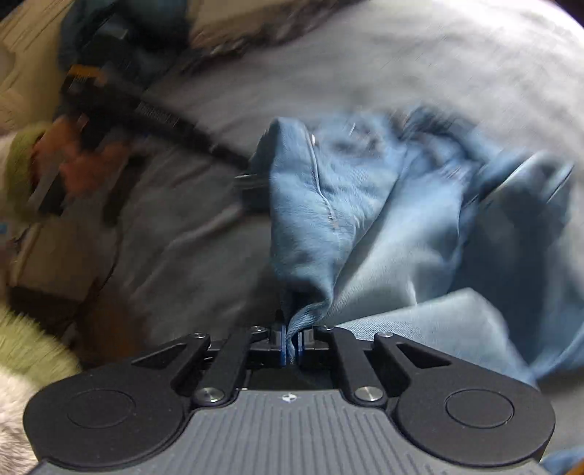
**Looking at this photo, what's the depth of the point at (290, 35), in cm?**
Roughly 48cm

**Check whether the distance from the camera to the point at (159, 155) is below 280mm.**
No

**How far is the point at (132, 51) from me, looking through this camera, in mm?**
Roughly 524mm

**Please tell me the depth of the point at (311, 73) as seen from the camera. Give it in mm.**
Roughly 425mm

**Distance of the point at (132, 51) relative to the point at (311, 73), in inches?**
Roughly 23in

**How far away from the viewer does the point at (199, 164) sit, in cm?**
Roughly 41cm

